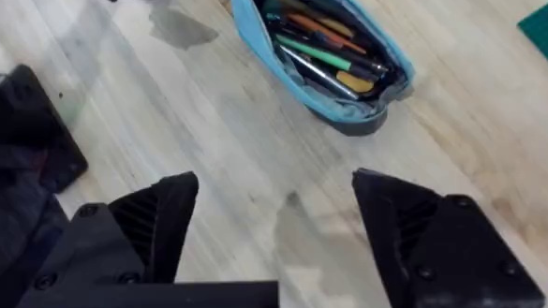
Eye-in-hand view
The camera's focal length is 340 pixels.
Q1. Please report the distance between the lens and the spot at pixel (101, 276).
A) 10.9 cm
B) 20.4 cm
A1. A) 10.9 cm

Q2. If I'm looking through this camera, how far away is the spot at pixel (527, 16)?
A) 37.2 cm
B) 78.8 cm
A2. A) 37.2 cm

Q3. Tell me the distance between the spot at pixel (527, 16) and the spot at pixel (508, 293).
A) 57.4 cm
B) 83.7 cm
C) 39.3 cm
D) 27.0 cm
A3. C) 39.3 cm

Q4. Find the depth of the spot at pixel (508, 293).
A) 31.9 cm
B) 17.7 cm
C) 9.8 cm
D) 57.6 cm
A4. C) 9.8 cm

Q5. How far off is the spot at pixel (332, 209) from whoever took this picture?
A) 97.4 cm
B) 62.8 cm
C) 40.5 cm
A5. C) 40.5 cm

